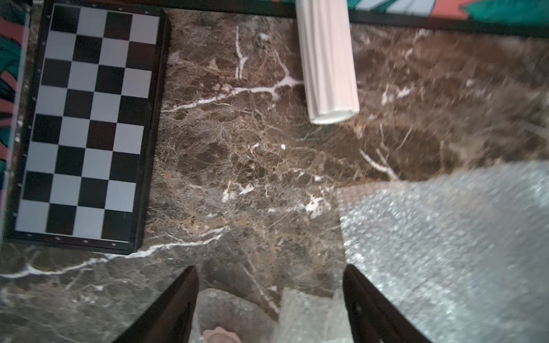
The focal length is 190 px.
is the camera less than 5 inches away from the spot at (436, 30)
(yes/no) no
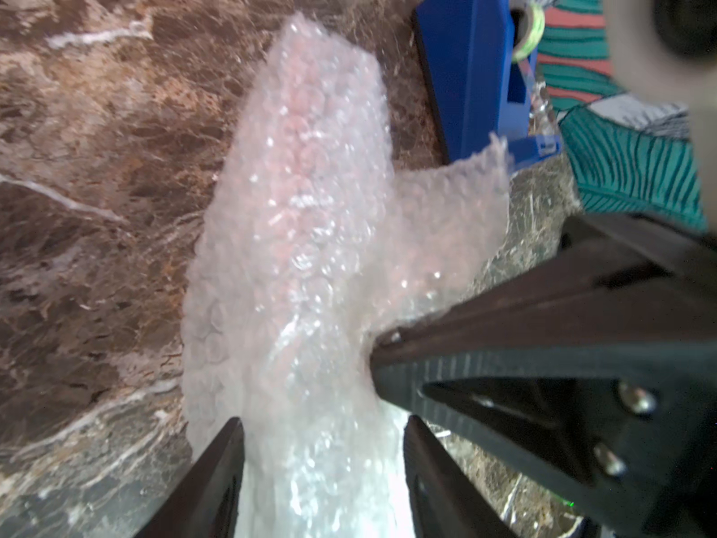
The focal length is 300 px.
is the camera less than 4.7 inches away from the spot at (428, 471)
(yes/no) yes
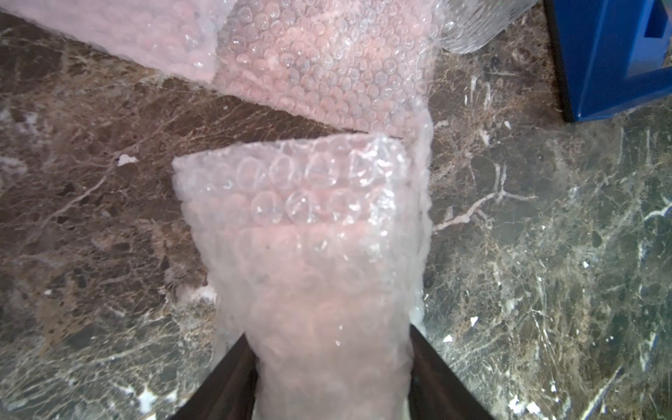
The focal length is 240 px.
is the camera less than 5.7 inches away from the spot at (554, 49)
(yes/no) no
